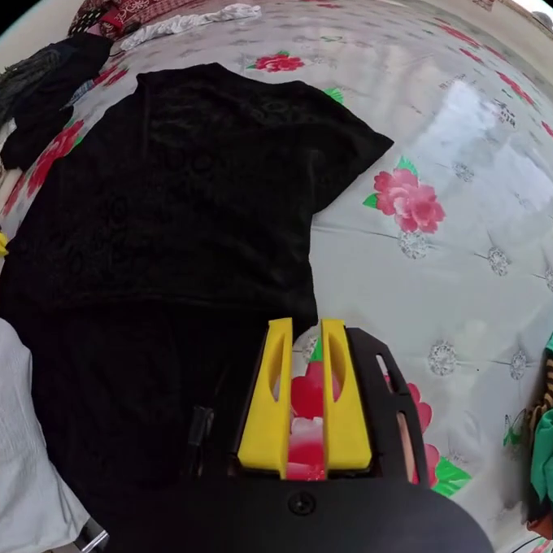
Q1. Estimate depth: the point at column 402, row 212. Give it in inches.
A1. 7.6 inches.

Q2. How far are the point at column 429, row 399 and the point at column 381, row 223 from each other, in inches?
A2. 6.5 inches.

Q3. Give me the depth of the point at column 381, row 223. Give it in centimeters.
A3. 19.3 centimeters.

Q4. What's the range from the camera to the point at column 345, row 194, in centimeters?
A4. 20.3 centimeters.

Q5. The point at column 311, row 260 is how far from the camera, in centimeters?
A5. 19.0 centimeters.

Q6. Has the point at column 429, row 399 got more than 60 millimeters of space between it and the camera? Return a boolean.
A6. True

